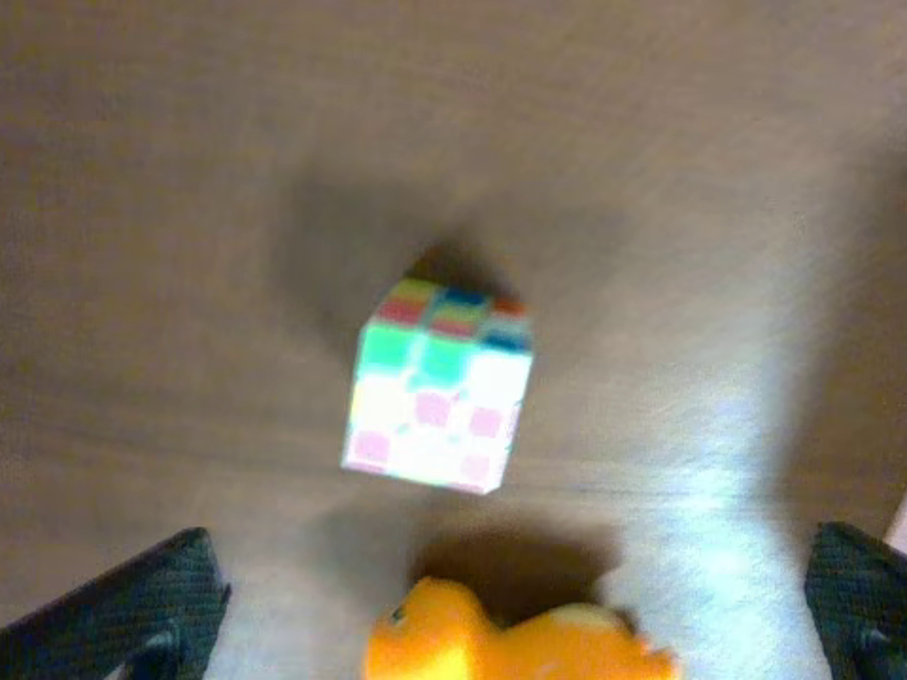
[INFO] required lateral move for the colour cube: Left.
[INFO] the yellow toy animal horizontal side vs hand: Left.
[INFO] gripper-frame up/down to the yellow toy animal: Down 0.164 meters.
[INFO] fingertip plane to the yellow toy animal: 0.111 meters.
